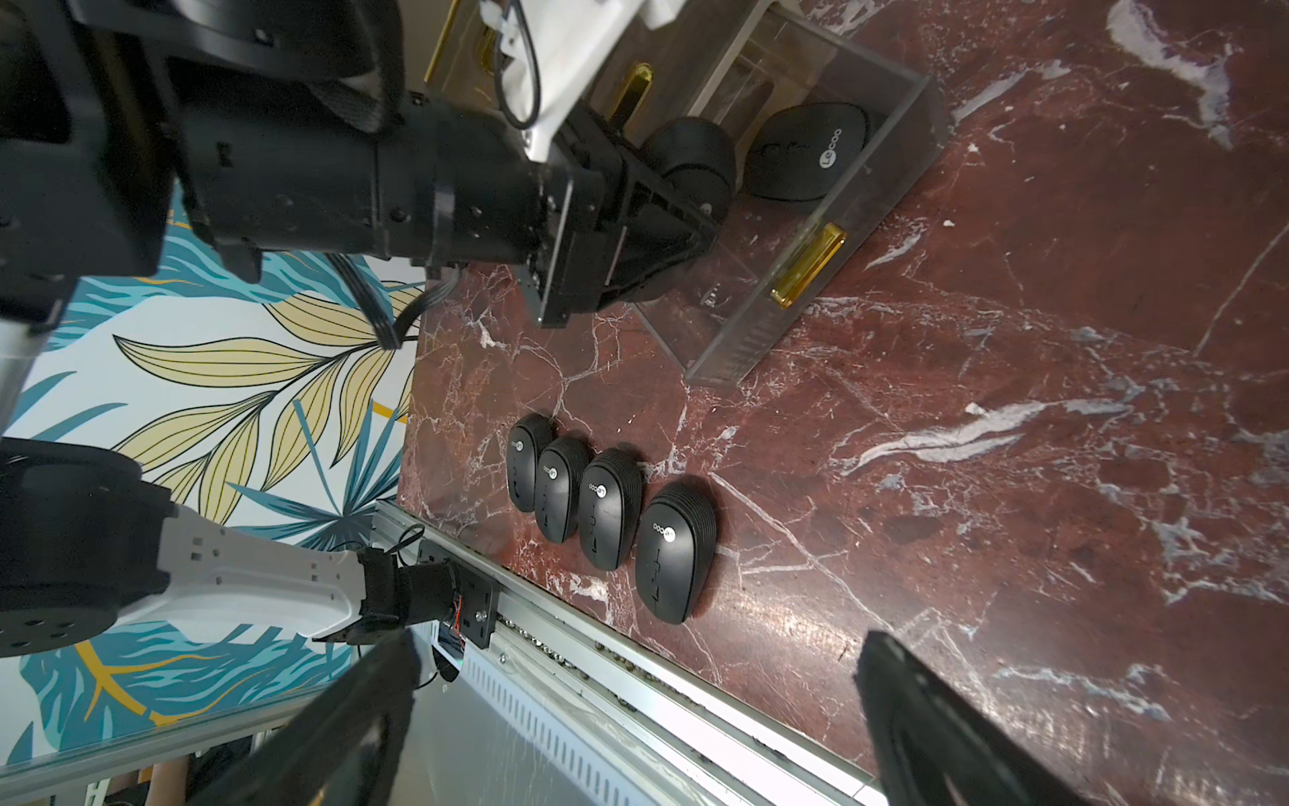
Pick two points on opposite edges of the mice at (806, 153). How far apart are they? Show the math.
Physical span ≈ 5.9 cm
Edges: (806, 104), (806, 201)
Span in the image = 201 − 104 = 97 px
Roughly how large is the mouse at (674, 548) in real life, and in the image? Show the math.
Physical span ≈ 9.8 cm
Edges: (657, 617), (690, 486)
Span in the image = √((690 − 657)² + (617 − 486)²) = 135 px
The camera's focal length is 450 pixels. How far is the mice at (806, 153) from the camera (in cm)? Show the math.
Distance = focal length × physical span / span in the image = 450 × 5.9 / 97 = 27.4 cm
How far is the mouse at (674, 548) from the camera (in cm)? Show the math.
Distance = focal length × physical span / span in the image = 450 × 9.8 / 135 = 32.7 cm
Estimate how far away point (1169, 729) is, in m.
0.188
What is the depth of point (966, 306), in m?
0.252
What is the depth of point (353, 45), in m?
0.125
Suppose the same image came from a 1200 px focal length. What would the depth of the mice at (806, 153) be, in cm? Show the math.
Distance = focal length × physical span / span in the image = 1200 × 5.9 / 97 = 73.0 cm
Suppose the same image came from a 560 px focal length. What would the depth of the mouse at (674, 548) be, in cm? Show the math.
Distance = focal length × physical span / span in the image = 560 × 9.8 / 135 = 40.7 cm
